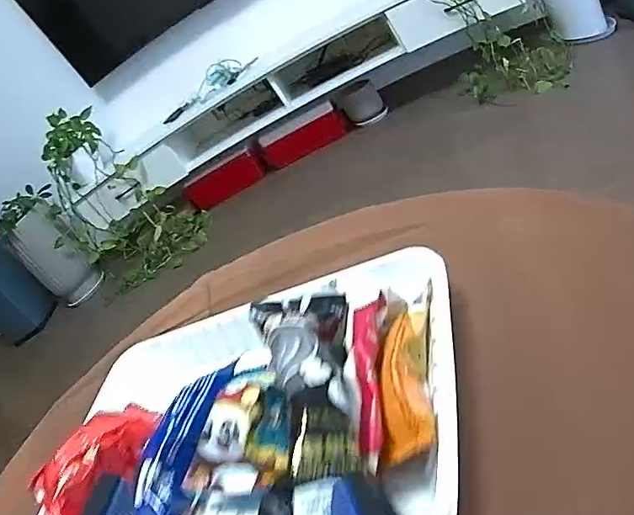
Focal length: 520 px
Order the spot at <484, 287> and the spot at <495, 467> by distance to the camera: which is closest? the spot at <495, 467>
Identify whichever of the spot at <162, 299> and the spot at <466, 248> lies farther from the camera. the spot at <162, 299>
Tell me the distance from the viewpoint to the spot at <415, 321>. roughly 261 millimetres
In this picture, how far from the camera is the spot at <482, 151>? roughly 1387 millimetres
